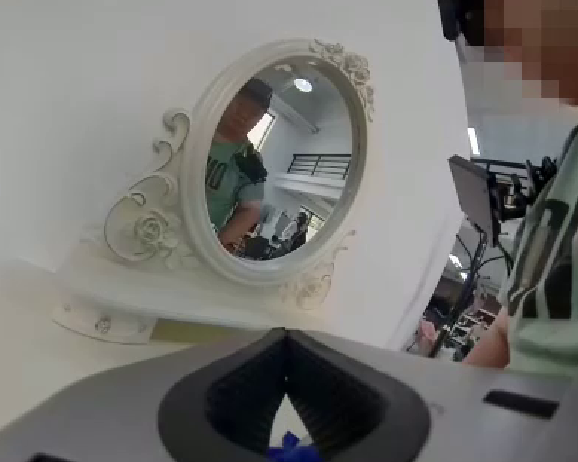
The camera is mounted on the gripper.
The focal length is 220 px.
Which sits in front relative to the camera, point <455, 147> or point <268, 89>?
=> The closer one is point <268, 89>.
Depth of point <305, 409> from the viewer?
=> The depth is 0.093 m.
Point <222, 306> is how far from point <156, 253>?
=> Straight line: 0.186 m.
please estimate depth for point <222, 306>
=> About 0.484 m.
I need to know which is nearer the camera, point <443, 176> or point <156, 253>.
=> It's point <156, 253>.
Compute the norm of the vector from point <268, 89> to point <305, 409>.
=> That's roughly 0.578 m.
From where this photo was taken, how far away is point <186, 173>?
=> Around 0.404 m.
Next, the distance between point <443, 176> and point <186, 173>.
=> They're about 1.354 m apart.
